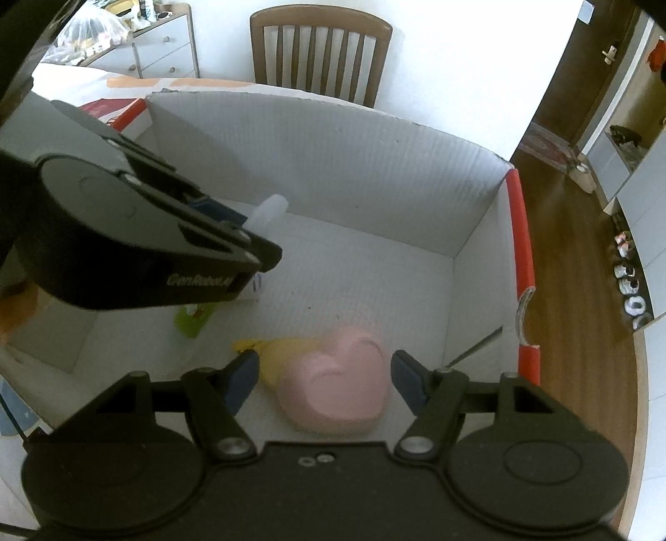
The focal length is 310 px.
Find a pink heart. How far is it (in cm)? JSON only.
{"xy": [334, 389], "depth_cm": 16.2}
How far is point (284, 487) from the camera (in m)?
0.046
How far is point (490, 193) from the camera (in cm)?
18.4
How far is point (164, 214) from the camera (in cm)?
8.3
